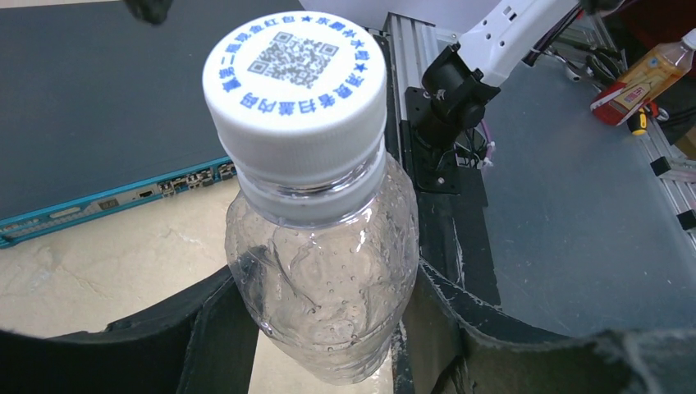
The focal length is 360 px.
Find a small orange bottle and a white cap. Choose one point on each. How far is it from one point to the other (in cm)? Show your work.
Small orange bottle: pixel (663, 66), depth: about 60.1 cm
White cap: pixel (295, 73), depth: about 5.5 cm
Offset across the image: about 58.0 cm
Depth offset = 60.1 - 5.5 = 54.6 cm
Total distance = sqrt(offset across the image^2 + depth offset^2) = sqrt(58.0^2 + 54.6^2) = 79.7 cm
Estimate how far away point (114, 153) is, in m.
0.377
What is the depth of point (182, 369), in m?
0.072
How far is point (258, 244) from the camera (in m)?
0.084
